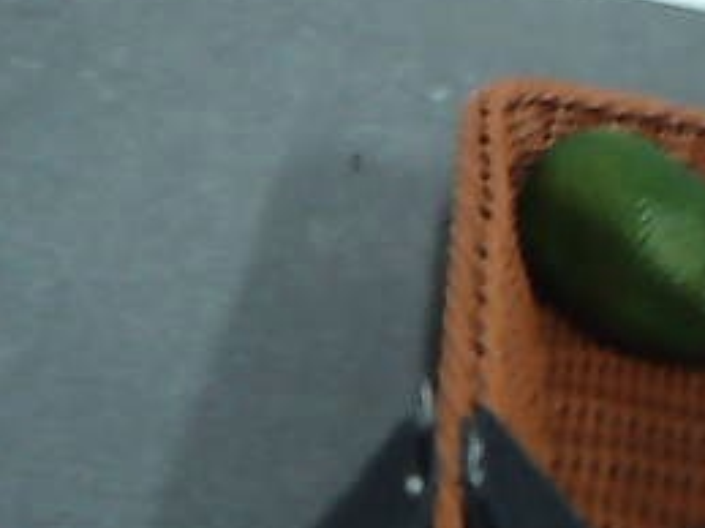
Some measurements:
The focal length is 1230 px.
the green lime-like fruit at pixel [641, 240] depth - 36 cm
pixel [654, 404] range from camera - 37 cm
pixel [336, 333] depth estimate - 39 cm
